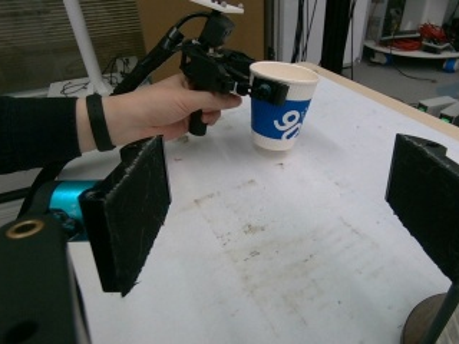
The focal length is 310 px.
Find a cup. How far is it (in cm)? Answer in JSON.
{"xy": [284, 82], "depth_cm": 33.4}
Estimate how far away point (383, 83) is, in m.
2.55
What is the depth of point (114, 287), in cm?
7.5
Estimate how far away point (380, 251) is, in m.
0.28
